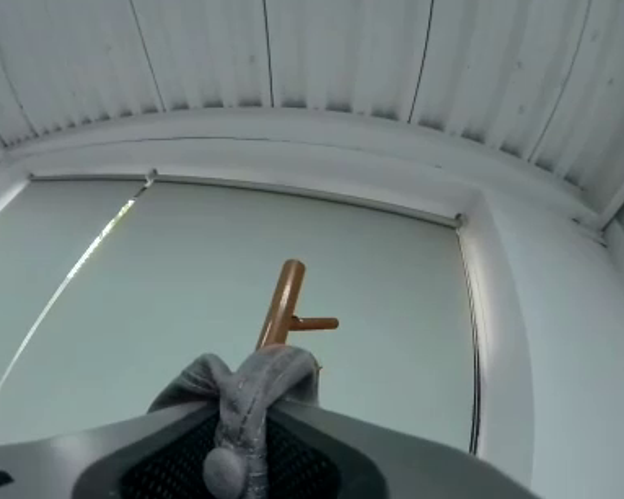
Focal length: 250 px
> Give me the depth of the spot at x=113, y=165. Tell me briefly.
1.39 metres.
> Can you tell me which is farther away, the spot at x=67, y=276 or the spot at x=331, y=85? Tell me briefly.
the spot at x=331, y=85
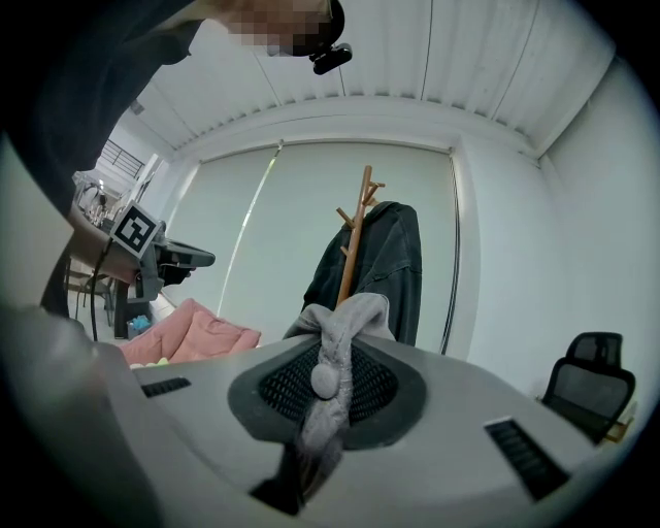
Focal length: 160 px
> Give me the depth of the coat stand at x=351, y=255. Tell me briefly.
0.54 metres.
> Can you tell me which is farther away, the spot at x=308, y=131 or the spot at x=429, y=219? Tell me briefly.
the spot at x=308, y=131
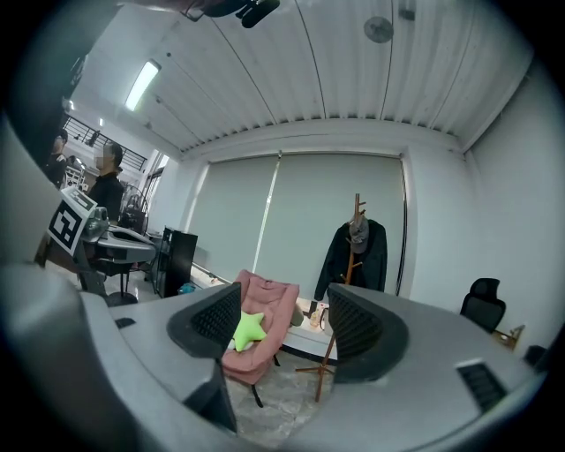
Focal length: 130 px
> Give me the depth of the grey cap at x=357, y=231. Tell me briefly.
0.85 metres.
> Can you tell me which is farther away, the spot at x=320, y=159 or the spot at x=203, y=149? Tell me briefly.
the spot at x=203, y=149
